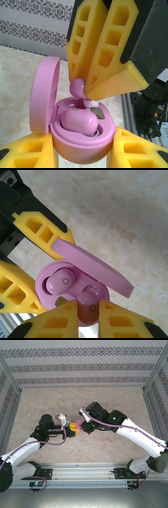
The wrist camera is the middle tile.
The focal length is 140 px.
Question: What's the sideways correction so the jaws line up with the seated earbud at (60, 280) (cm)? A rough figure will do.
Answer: Looks like 2 cm to the left.

